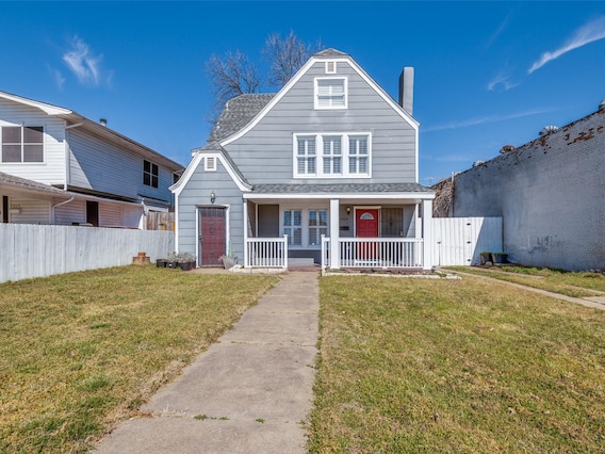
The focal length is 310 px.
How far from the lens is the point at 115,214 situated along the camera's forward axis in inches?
654

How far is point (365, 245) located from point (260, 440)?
413 inches

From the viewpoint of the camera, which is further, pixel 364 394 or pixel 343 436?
pixel 364 394

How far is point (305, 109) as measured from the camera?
499 inches

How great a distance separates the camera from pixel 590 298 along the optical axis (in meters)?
7.09

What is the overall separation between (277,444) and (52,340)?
11.7 feet

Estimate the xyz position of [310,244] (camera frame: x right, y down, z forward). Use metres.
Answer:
(0.34, 0.73, 13.05)

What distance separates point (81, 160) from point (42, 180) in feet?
5.55

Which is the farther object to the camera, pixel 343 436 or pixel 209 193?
pixel 209 193

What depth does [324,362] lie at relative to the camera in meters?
3.41

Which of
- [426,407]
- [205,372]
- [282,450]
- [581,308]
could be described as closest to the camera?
[282,450]

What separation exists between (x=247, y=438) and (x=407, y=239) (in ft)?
31.1

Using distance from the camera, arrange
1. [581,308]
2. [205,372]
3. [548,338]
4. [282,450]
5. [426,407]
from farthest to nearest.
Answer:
[581,308] > [548,338] > [205,372] > [426,407] > [282,450]

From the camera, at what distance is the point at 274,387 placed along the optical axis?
114 inches

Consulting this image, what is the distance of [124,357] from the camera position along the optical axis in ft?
11.2

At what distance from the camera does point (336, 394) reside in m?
2.74

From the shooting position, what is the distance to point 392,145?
41.4 ft

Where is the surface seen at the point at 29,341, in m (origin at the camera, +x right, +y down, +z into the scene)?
(-3.47, 1.45, 3.91)

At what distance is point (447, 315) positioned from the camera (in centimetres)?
539

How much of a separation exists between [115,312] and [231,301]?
6.71 feet

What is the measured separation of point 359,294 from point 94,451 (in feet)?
18.7

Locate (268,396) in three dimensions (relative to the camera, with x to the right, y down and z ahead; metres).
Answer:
(-0.30, 1.50, 2.74)

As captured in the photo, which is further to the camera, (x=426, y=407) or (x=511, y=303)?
(x=511, y=303)
